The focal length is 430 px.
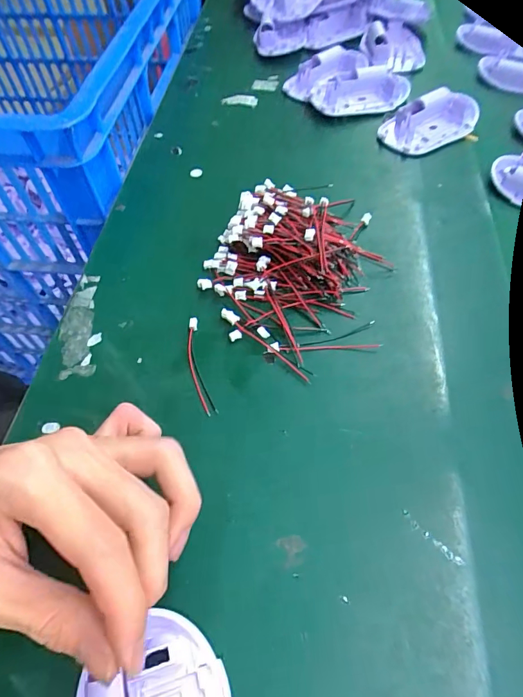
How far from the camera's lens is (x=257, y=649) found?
0.607 feet

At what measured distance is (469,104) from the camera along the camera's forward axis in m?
0.374

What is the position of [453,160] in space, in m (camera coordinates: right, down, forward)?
(0.160, -0.157, 0.357)

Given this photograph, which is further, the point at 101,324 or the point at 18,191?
the point at 18,191

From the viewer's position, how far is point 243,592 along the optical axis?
197mm

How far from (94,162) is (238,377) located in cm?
22.1

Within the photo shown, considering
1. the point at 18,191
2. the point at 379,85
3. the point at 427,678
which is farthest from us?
the point at 379,85

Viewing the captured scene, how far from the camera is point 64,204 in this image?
36.3 centimetres

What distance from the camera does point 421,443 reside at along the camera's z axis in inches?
9.07

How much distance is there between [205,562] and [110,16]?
71.9cm

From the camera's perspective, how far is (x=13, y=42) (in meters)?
0.638

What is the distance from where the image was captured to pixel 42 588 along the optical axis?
0.163m

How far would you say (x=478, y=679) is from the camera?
175 mm

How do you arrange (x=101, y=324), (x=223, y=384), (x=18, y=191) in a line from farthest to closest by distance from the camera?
(x=18, y=191) → (x=101, y=324) → (x=223, y=384)

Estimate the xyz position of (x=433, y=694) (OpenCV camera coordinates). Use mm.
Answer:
(70, 141, 174)

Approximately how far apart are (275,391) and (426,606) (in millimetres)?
129

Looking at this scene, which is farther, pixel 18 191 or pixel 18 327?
pixel 18 327

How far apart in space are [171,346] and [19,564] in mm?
144

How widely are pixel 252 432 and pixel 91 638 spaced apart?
0.118 metres

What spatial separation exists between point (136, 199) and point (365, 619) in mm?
341

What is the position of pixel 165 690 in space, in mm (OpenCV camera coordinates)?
(-40, 142, 178)

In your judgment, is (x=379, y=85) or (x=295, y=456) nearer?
(x=295, y=456)

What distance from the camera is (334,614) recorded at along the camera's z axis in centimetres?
19.1
